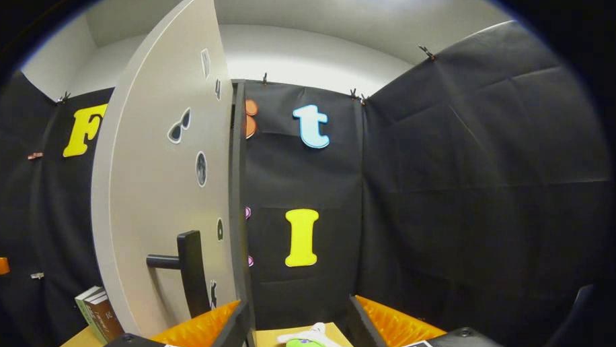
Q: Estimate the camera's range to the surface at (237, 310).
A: around 114 millimeters
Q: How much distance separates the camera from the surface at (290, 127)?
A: around 1068 millimeters
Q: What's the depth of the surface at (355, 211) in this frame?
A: around 1135 millimeters
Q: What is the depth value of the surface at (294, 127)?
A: around 1076 millimeters
